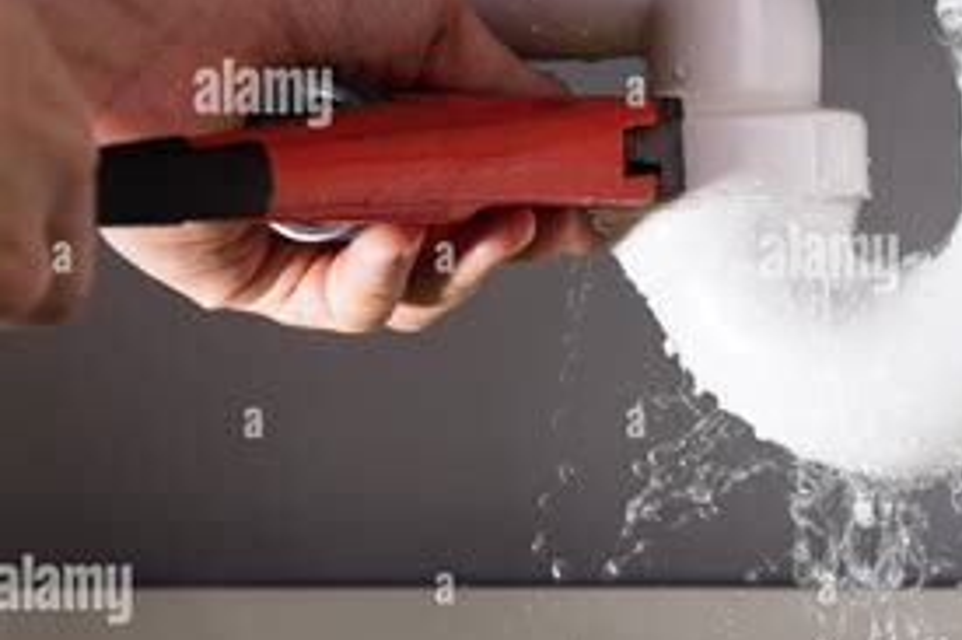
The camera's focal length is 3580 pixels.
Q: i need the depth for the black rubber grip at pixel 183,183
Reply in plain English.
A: Looking through the camera, the black rubber grip at pixel 183,183 is about 66.6 cm away.
